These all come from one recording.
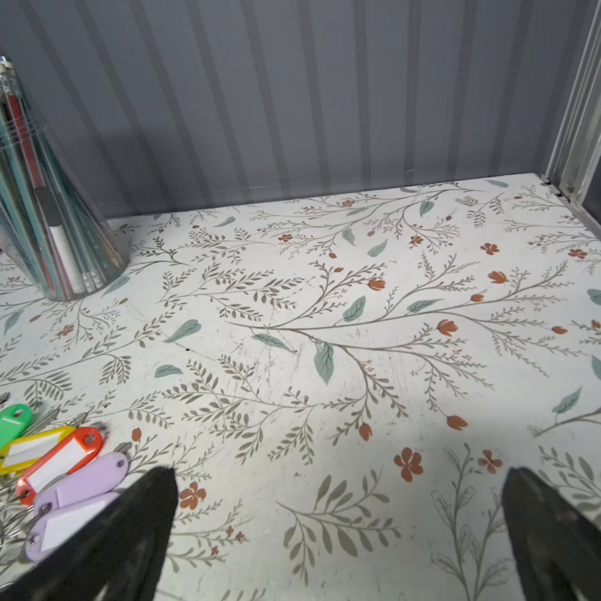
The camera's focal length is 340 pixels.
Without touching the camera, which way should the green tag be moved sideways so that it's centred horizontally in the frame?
right

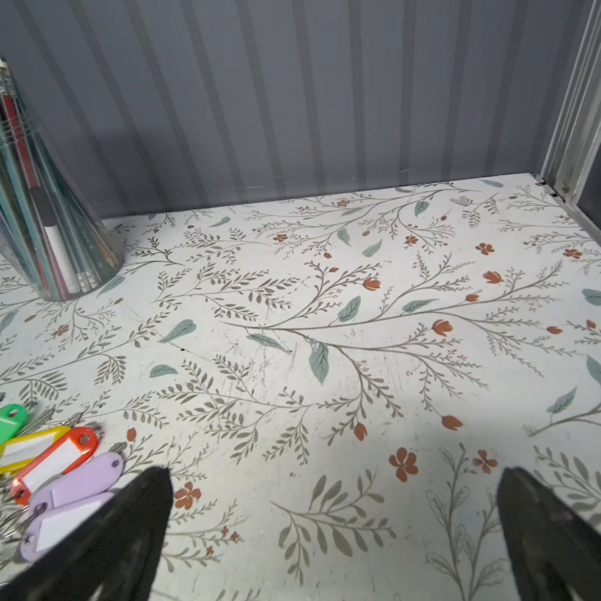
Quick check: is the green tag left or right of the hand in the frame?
left

